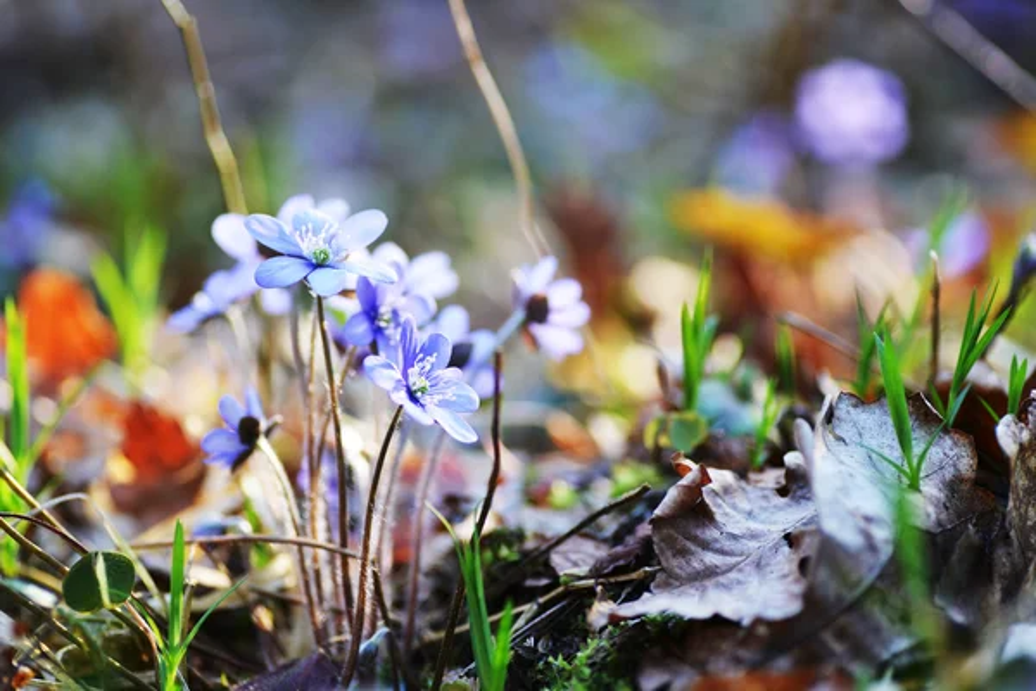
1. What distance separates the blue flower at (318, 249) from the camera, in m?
0.254 m
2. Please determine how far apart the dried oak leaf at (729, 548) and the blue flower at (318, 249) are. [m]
0.092 m
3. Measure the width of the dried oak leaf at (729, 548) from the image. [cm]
4.1 cm
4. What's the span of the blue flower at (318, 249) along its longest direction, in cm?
2.7 cm
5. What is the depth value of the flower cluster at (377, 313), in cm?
26.8 cm
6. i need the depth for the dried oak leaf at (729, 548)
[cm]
25.4 cm
